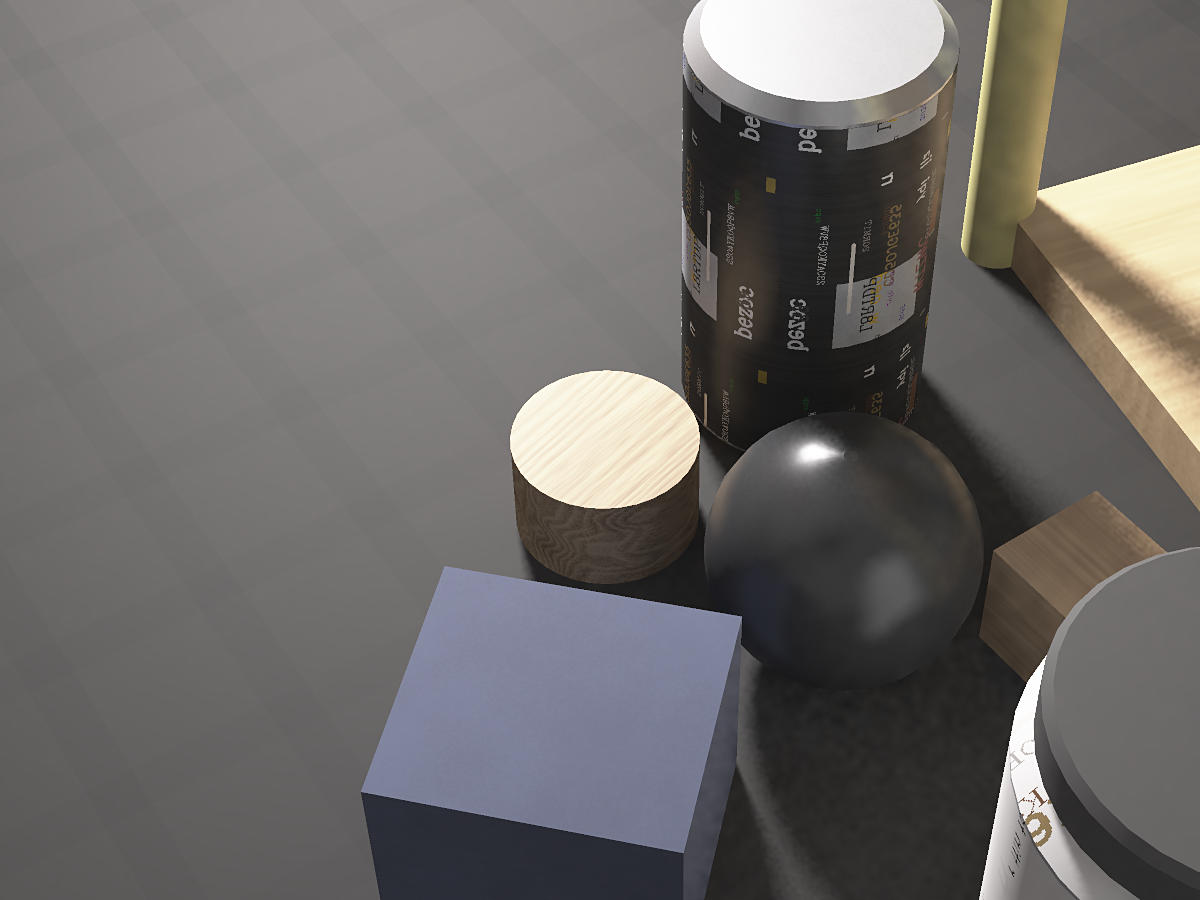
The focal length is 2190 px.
what depth is the ball at x=844, y=550 at
(Unit: cm)
49.3
Depth estimate for the spot at pixel x=605, y=774, please. (Unit: cm)
45.7
What depth would a depth sensor at the camera report for the block at x=555, y=747, in cm?
46.2
If I'm looking through this camera, how far away is the can at x=810, y=206, in cm?
52.0
From the camera, how far is the spot at pixel x=598, y=136, in cm?
68.8
From where this photo was taken, how far away is the cylinder at x=606, y=476, in cm?
55.0
Under 80 centimetres from the camera, the spot at pixel x=591, y=861? Reply YES or NO.
YES.
the camera and the spot at pixel x=230, y=655 less than 100 centimetres apart? Reply YES or NO.
YES.
